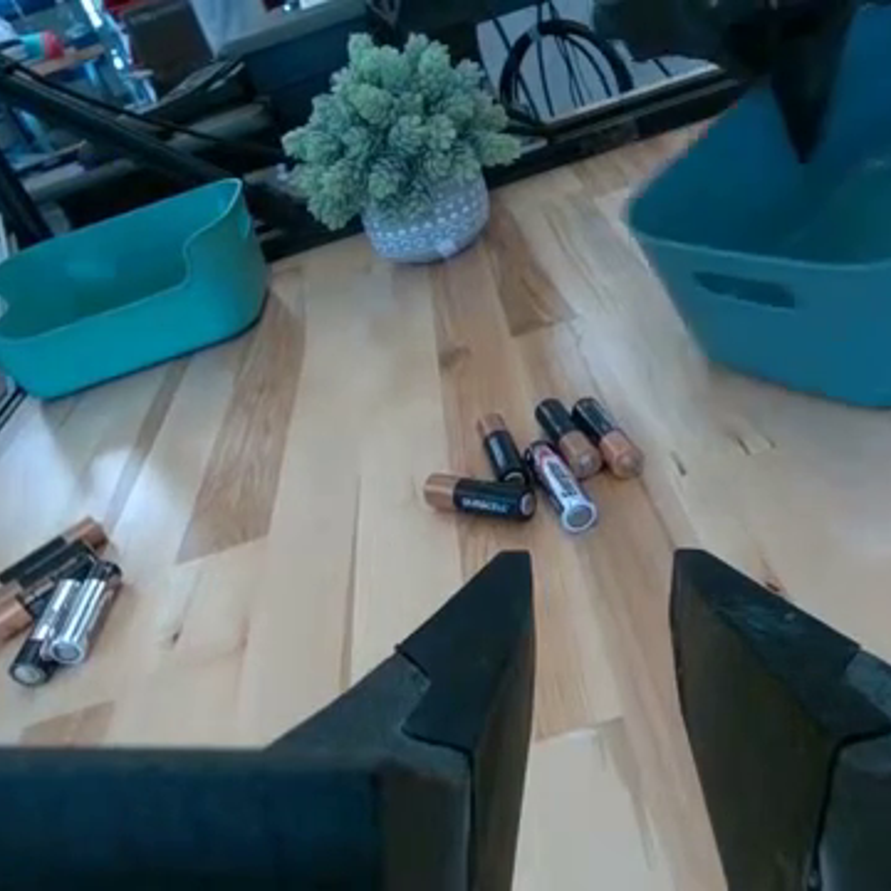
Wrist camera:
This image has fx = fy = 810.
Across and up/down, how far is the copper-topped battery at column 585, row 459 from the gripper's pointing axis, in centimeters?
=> right: 1.6, then down: 6.3
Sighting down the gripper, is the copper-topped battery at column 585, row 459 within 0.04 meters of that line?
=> No
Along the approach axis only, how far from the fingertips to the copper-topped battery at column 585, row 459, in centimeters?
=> 21.5
